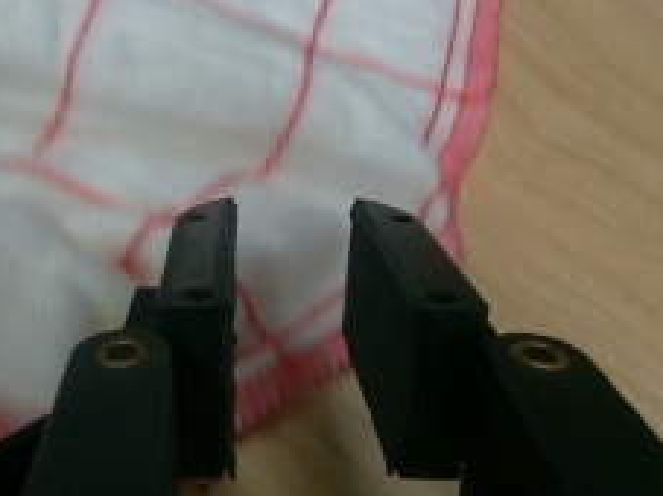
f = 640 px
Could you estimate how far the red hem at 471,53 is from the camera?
~17.3 centimeters
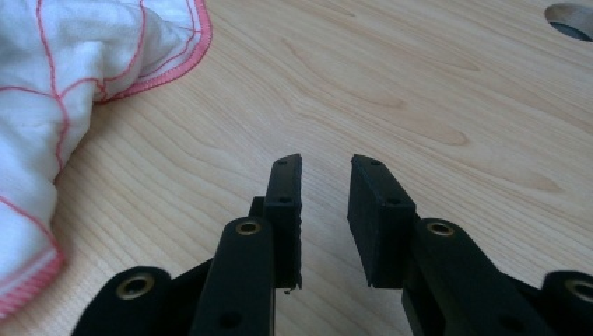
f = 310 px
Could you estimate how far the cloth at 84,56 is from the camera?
~15.6 centimeters
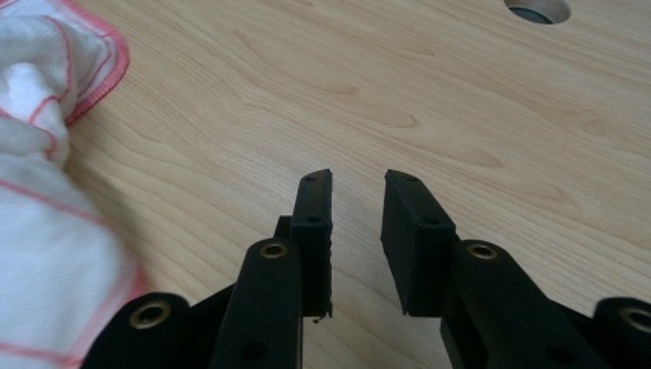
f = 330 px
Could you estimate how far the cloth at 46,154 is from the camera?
~14.9 centimeters
